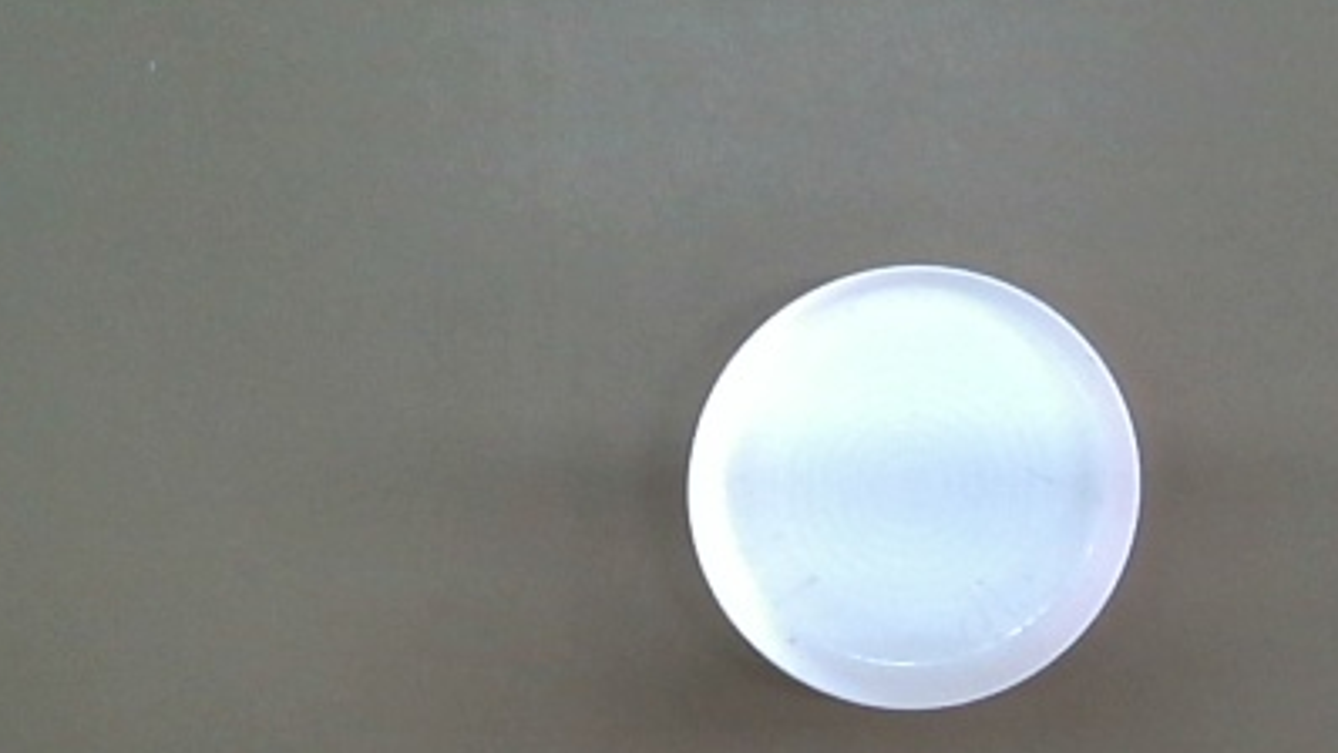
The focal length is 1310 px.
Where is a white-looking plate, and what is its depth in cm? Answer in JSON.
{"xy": [916, 475], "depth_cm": 54.8}
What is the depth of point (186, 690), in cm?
57.5
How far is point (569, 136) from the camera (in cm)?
52.1
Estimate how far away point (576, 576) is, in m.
0.561
